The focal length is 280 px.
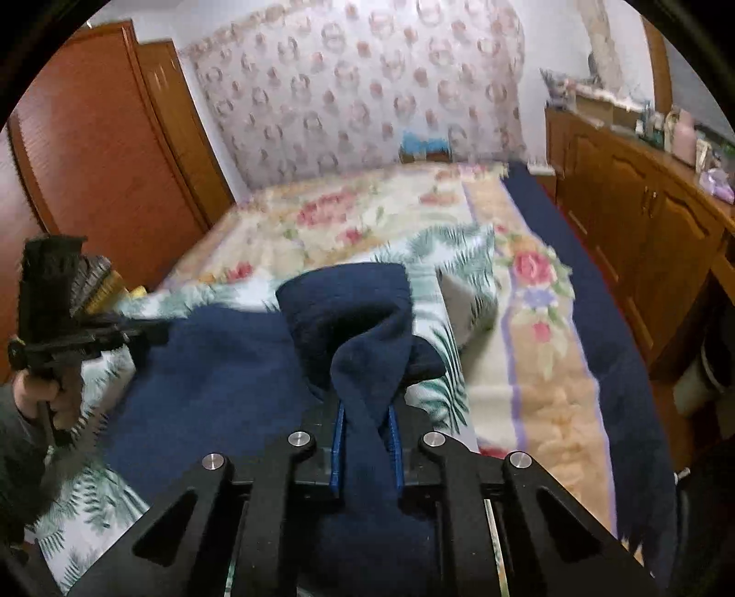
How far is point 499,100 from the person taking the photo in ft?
4.38

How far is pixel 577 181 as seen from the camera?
1.13 metres

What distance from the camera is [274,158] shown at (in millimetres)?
1881

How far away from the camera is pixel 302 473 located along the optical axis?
0.234 ft

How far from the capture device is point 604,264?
1.03 m

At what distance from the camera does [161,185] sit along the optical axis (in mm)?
937

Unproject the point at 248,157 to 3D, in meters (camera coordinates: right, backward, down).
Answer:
(-0.963, -1.878, -1.230)

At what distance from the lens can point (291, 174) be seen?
197.7 cm

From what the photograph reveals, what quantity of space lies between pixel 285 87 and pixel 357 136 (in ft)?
2.15

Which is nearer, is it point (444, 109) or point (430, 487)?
point (430, 487)

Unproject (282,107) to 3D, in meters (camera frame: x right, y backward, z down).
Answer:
(-0.618, -1.577, -1.464)

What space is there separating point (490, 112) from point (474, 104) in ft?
0.39

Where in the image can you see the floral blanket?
(528,368)

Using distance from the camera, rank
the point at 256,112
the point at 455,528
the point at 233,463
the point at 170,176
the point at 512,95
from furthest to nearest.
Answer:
the point at 256,112 → the point at 512,95 → the point at 170,176 → the point at 233,463 → the point at 455,528

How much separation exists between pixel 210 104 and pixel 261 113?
48.0cm

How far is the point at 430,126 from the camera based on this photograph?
1.59 m

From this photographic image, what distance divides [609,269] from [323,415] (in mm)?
1492

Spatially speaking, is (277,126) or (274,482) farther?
(277,126)
